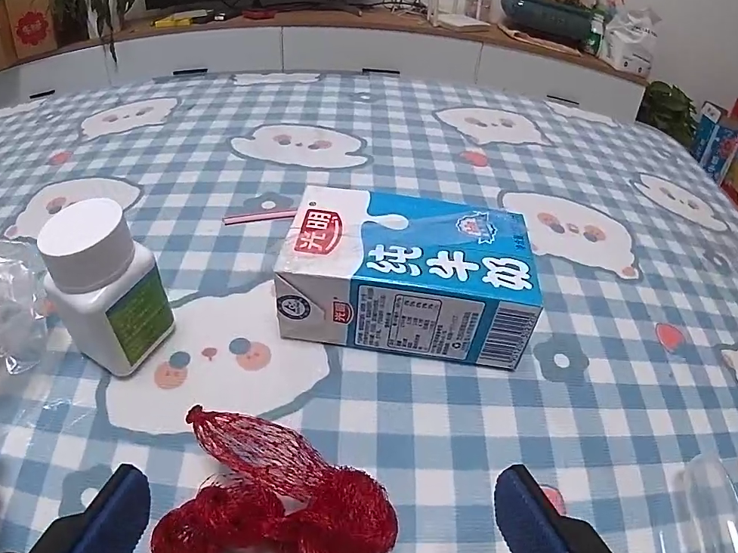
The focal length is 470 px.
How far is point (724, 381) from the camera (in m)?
0.195
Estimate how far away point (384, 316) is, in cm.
18.8
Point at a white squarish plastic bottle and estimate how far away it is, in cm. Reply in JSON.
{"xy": [106, 283], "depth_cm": 16.1}
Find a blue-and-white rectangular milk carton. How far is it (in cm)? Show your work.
Pixel: (408, 286)
Edge pixels: (278, 256), (541, 295)
Size in pixels = √((541 - 278)² + (295 - 256)²) = 266 px
Physical size ≈ 10.7 cm
Distance from the camera = focal length × physical size / size in pixels = 470 × 10.7 / 266 = 18.9 cm
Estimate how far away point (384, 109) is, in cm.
37.5
